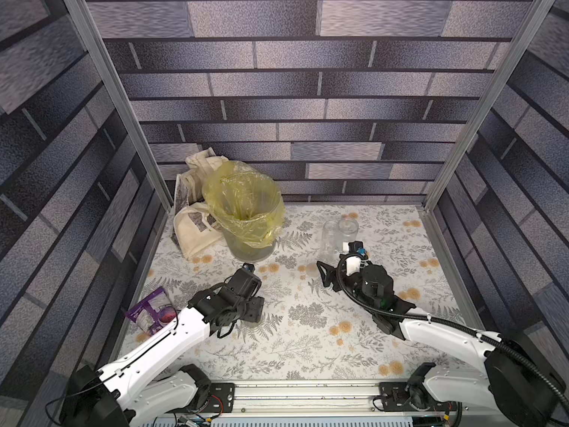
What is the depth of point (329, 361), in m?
0.819
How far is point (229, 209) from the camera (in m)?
0.995
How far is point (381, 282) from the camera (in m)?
0.617
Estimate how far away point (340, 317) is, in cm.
90.5
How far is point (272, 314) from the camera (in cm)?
91.2
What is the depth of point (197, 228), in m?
1.015
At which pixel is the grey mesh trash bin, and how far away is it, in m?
(240, 250), 1.031 m
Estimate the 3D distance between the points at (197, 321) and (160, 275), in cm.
57.1
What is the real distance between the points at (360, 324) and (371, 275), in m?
0.327
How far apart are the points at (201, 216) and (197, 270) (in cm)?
22.9
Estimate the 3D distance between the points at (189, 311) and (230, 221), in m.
0.340
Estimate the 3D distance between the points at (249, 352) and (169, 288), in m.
0.371
